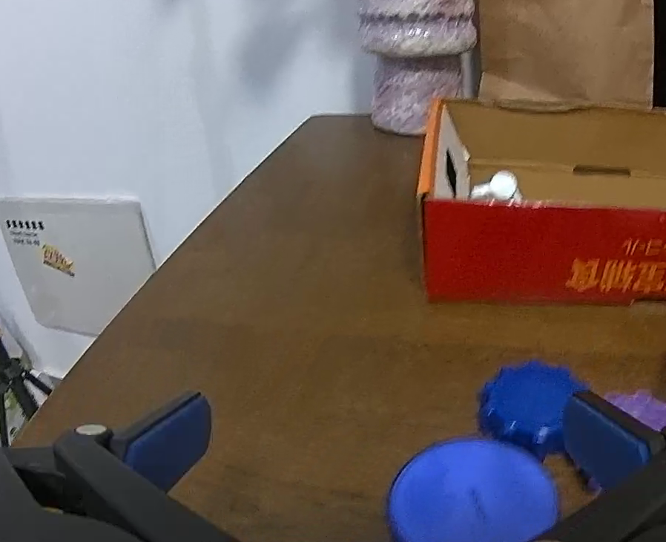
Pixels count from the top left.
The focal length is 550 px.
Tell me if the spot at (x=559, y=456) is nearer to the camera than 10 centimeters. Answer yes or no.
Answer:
No
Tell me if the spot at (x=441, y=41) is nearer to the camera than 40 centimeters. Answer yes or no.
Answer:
No
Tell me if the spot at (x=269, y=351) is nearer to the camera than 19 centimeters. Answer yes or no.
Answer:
No
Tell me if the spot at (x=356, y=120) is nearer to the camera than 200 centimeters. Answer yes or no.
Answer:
Yes
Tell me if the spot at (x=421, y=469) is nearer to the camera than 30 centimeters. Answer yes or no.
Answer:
Yes
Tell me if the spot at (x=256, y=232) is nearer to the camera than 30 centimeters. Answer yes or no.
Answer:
No
